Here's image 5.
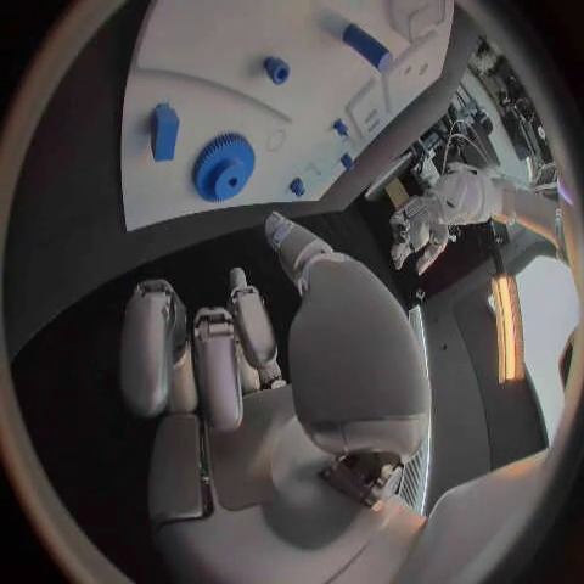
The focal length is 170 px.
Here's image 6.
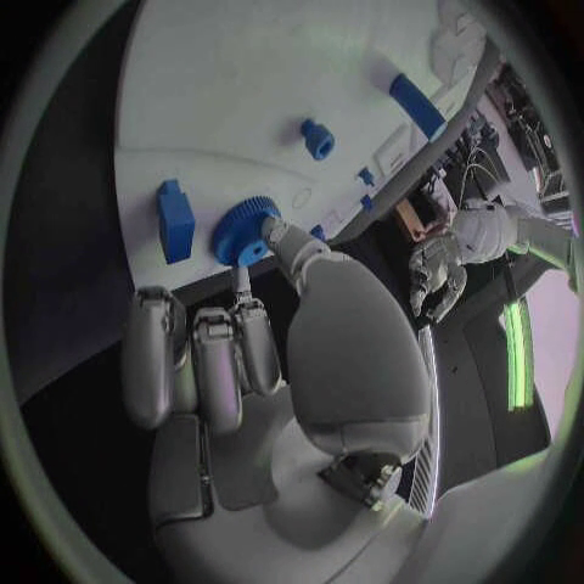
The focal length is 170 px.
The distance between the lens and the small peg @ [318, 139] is 6.2 cm.
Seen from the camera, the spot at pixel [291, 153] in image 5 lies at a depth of 18.6 cm.
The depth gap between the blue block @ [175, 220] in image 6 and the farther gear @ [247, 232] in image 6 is 6.2 cm.
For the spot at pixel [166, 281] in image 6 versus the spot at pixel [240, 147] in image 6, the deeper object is the spot at pixel [166, 281] in image 6.
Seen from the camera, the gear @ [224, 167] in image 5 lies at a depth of 11.8 cm.
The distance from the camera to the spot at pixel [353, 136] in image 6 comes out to 11.0 cm.
